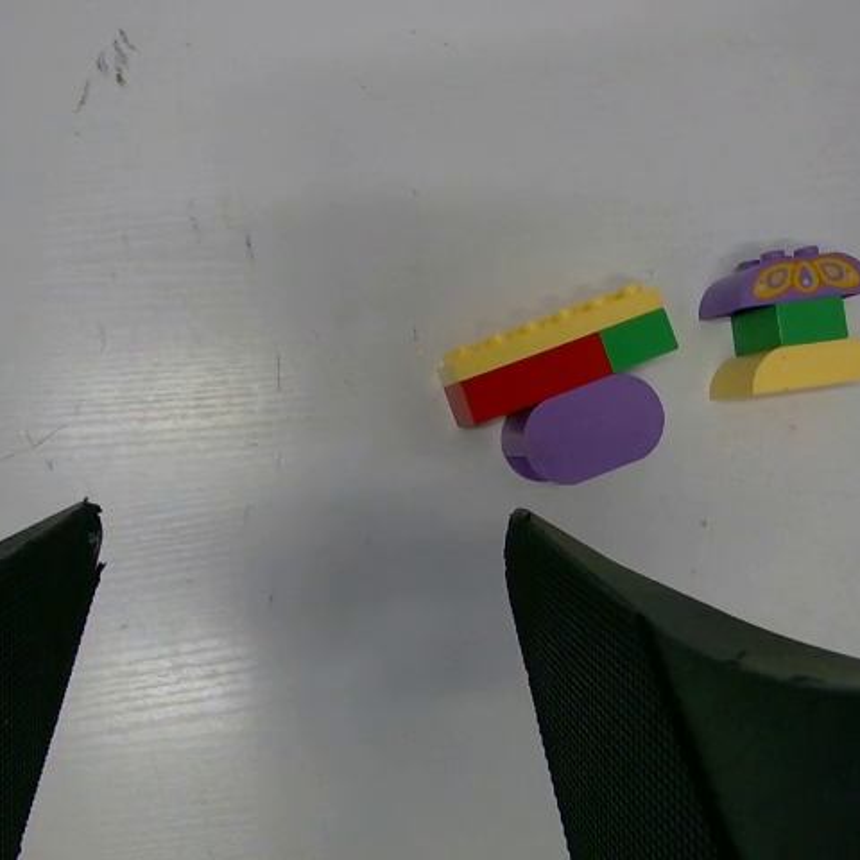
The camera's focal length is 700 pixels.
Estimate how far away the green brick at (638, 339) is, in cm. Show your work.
Real size ≈ 3.0 cm
Edge pixels: (608, 352), (671, 327)
Size in the image = √((671 − 608)² + (352 − 327)²) = 68 px
Depth = focal length × real size ÷ size in the image = 700 × 3.0 ÷ 68 = 30.9 cm
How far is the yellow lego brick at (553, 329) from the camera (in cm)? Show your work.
Real size ≈ 9.9 cm
Edge pixels: (440, 371), (657, 292)
Size in the image = √((657 − 440)² + (371 − 292)²) = 231 px
Depth = focal length × real size ÷ size in the image = 700 × 9.9 ÷ 231 = 30.0 cm
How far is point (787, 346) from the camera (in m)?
0.303
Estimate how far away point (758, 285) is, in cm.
30.2
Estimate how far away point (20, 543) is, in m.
0.117
